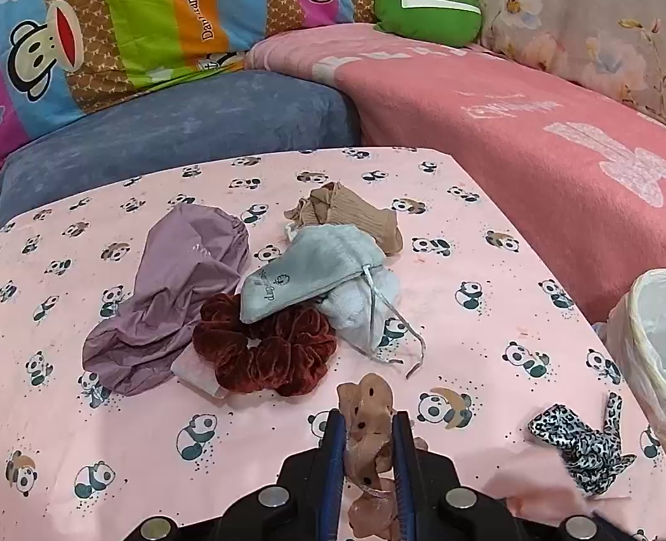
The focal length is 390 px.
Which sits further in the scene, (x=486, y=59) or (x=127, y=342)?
(x=486, y=59)

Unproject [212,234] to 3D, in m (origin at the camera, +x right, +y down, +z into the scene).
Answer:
(-0.089, -0.028, 0.280)

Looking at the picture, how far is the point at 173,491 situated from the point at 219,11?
1.012 meters

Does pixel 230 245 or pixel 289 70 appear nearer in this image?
pixel 230 245

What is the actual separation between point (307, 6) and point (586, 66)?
2.630ft

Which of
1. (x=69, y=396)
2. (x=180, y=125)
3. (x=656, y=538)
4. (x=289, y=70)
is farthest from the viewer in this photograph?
(x=289, y=70)

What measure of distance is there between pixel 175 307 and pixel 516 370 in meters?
0.235

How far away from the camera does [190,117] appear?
2.220 ft

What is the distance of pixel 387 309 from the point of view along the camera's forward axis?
0.797 ft

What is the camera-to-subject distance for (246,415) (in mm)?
223

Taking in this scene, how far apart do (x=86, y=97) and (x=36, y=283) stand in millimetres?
631

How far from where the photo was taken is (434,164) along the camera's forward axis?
478 mm

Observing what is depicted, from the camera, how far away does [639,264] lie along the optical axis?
0.370 metres

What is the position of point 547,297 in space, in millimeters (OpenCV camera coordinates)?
(183, 19, 298)

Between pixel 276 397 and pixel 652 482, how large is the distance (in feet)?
0.868

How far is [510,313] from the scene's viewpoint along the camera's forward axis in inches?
11.17

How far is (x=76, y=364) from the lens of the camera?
0.250 metres

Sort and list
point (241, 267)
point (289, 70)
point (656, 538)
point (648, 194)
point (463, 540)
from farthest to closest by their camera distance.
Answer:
point (289, 70) > point (648, 194) > point (241, 267) > point (656, 538) > point (463, 540)

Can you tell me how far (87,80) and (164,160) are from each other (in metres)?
0.410

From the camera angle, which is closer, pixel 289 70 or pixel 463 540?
pixel 463 540

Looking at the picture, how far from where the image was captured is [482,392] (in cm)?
23.2

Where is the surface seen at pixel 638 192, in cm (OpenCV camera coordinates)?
(38.4, -11.7, 38.4)

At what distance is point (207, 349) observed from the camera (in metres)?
0.219
